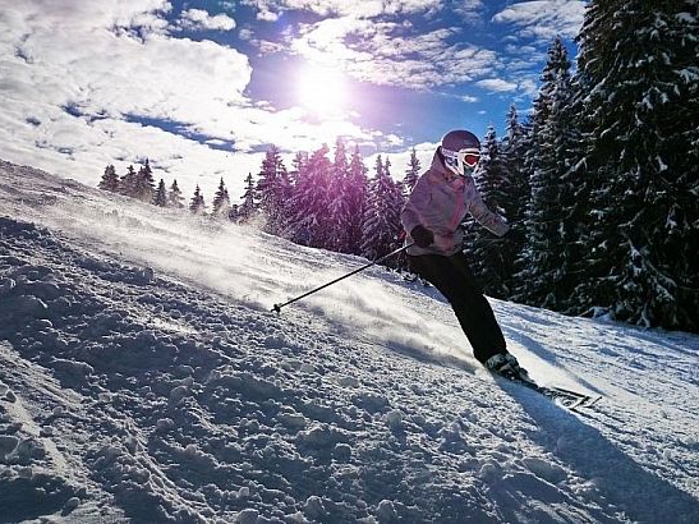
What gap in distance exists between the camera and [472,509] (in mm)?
2596

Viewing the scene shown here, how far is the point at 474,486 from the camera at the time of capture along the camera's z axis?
2.76 metres

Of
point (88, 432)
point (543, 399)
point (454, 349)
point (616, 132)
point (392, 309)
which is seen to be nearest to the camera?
point (88, 432)

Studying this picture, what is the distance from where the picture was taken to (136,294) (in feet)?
14.5

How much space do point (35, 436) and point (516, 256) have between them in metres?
31.6

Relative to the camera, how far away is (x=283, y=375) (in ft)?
11.7

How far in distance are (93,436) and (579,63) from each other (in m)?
21.8

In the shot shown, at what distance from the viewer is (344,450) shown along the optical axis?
9.42 ft

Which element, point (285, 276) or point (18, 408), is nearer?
point (18, 408)

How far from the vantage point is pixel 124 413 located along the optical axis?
284 centimetres

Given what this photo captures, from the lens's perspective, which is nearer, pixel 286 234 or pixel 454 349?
pixel 454 349

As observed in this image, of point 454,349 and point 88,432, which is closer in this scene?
point 88,432

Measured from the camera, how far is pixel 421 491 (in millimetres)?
2661

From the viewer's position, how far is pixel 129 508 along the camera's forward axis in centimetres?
219

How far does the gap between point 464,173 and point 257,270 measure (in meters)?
2.92

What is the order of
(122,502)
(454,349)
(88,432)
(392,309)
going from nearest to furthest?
1. (122,502)
2. (88,432)
3. (454,349)
4. (392,309)

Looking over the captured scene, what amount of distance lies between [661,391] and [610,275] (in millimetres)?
10995

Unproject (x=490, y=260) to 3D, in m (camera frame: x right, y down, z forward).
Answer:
(8.65, -0.12, 33.06)

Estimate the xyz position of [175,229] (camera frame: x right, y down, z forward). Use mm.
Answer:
(-2844, -534, 8815)

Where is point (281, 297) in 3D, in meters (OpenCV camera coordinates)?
(-0.70, 0.36, 5.57)

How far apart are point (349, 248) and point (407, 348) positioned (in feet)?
153

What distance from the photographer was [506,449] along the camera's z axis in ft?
10.4

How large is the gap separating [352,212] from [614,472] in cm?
4903
